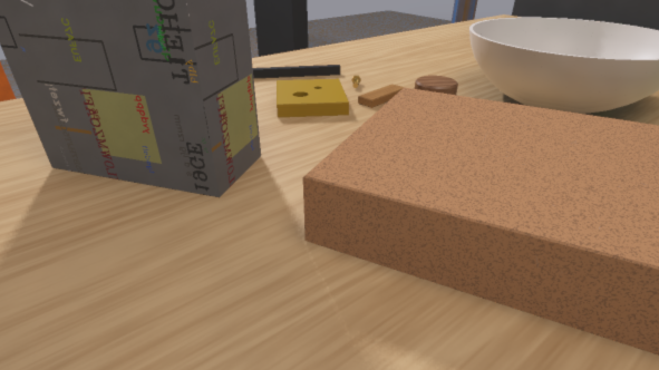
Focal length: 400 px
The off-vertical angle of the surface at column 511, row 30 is 20°.
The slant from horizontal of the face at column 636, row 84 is 64°.
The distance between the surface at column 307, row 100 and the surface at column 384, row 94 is 8.1cm.
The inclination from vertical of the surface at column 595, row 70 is 17°.
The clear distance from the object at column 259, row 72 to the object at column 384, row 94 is 7.9cm.
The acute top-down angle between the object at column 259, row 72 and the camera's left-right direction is 10°.
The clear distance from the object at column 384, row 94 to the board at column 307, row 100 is 1.3cm.
